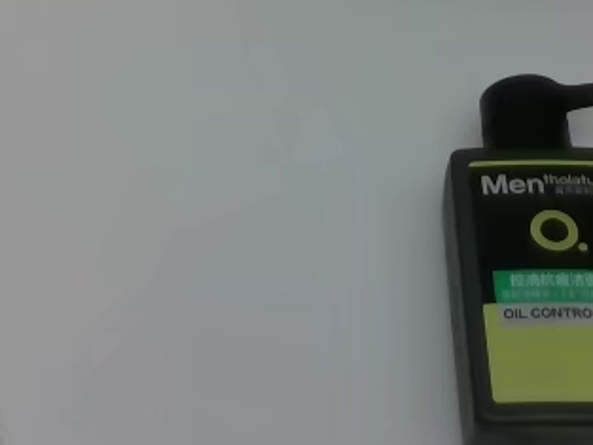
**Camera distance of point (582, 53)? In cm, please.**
Its depth is about 48.1 centimetres.

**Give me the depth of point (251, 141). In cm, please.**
I'd estimate 46.0 centimetres.

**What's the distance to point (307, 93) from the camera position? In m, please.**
Point (307, 93) sits about 0.472 metres away.

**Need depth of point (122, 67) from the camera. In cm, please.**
Looks like 48.1 centimetres.

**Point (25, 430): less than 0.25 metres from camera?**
no

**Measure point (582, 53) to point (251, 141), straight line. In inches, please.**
It comes to 5.7 inches.

